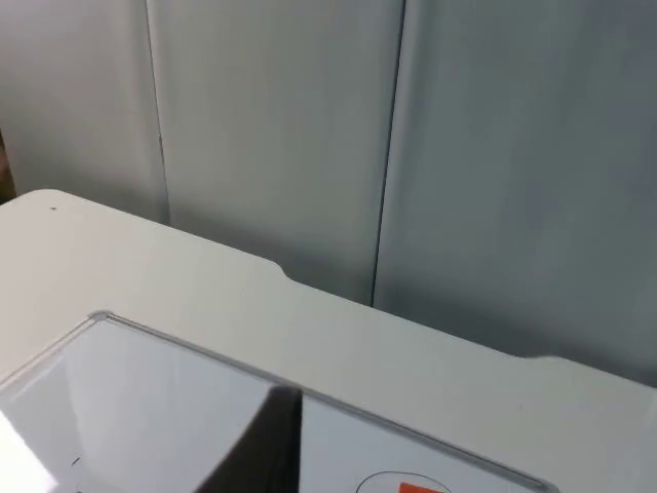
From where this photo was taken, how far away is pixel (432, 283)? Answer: 34.7 in
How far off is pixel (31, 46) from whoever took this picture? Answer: 40.4 in
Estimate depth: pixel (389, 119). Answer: 31.0 in
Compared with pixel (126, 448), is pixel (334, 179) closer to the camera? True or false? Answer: false
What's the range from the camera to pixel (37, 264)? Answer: 35.8 in
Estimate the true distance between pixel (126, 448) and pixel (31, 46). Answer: 28.5 in
